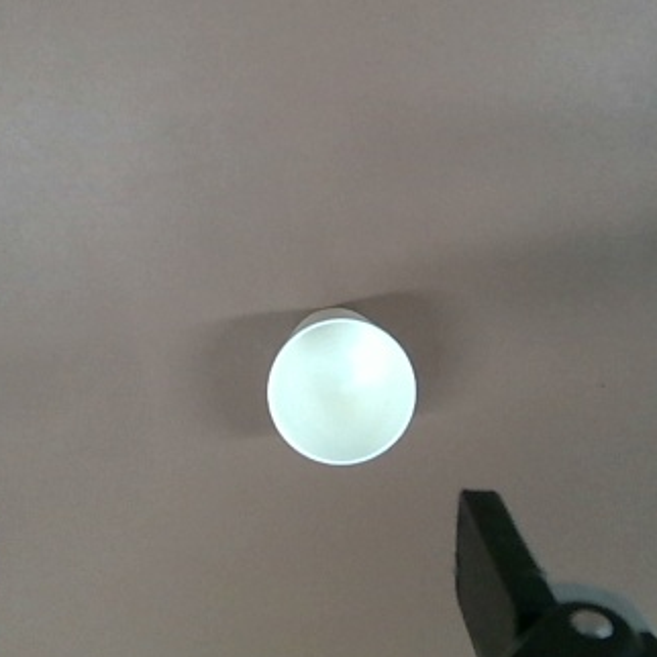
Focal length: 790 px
Is the cup small enough across to fit a 200 millimetres opening?
A) No B) Yes
-> B) Yes
I want to know how far the cup is from the camera.
A) 664 millimetres B) 465 millimetres
-> B) 465 millimetres
